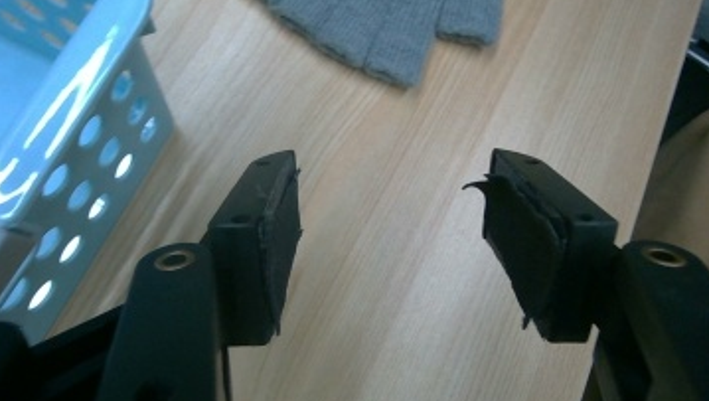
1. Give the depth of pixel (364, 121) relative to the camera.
18.4 centimetres
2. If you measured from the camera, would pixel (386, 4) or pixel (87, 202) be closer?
pixel (87, 202)
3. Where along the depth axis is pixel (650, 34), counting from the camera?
22.8 centimetres
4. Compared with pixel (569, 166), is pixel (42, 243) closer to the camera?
yes
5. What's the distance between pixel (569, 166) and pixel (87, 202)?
19.3 centimetres
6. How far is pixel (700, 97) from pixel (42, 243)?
36.7 centimetres
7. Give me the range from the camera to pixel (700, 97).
28.0 centimetres
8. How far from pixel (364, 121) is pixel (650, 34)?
17.5 centimetres
